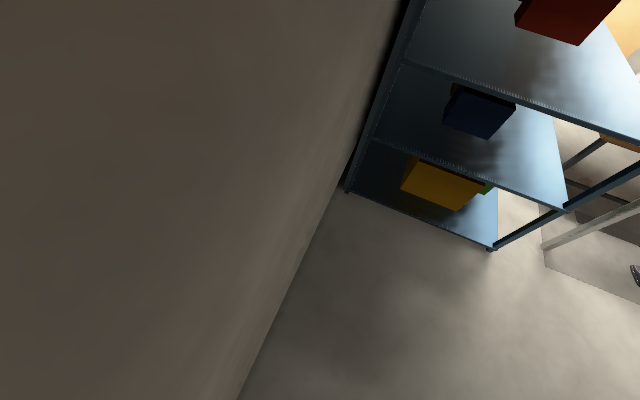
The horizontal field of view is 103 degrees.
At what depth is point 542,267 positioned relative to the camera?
2376 millimetres

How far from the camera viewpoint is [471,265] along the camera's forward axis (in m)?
2.291

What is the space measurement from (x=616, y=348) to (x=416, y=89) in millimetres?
2659

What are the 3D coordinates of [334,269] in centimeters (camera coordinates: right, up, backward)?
(11.9, -56.9, -210.7)

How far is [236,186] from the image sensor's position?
15.13 inches

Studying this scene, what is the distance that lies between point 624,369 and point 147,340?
3262 millimetres

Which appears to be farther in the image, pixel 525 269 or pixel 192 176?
pixel 525 269

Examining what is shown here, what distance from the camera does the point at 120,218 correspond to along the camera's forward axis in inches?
8.07

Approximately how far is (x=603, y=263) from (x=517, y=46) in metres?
2.313

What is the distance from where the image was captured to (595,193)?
156.9 centimetres

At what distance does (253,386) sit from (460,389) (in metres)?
1.401

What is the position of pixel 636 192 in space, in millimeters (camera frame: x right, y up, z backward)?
(3821, 91, -3107)

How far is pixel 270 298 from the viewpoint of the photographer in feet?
4.054

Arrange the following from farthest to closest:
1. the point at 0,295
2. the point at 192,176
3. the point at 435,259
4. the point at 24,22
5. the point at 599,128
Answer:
the point at 435,259 > the point at 599,128 > the point at 192,176 > the point at 0,295 > the point at 24,22

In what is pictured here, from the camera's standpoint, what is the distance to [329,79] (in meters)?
0.654

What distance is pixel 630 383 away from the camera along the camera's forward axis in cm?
193.8

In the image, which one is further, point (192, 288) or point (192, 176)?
point (192, 288)

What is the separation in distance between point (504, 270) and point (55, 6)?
291.0 centimetres

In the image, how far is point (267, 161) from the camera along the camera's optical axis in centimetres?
46.6

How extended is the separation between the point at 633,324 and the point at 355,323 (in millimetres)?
2430

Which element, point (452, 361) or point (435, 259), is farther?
point (435, 259)

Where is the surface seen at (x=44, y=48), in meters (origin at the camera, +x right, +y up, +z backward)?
(-0.131, 0.072, -0.123)

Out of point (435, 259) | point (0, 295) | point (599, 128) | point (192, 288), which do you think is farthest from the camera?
point (435, 259)
